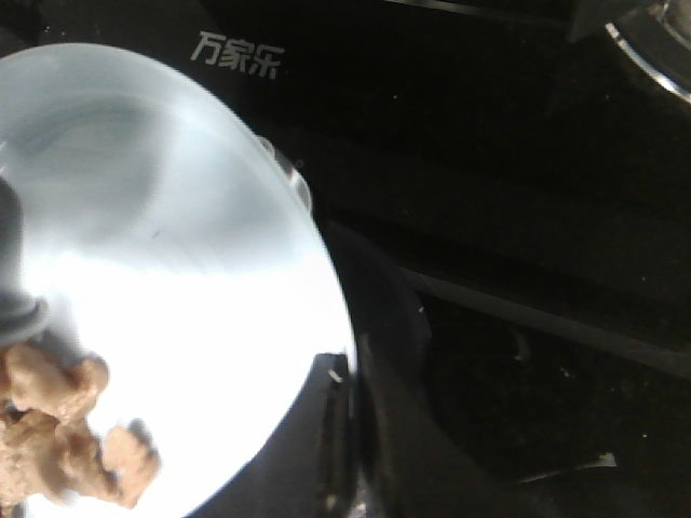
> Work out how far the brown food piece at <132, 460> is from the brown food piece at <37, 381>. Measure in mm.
Approx. 36 mm
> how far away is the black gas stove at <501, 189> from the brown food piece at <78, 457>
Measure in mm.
Approx. 169 mm
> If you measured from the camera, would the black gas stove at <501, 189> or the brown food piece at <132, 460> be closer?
The brown food piece
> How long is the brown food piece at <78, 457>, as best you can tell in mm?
Approx. 23 mm
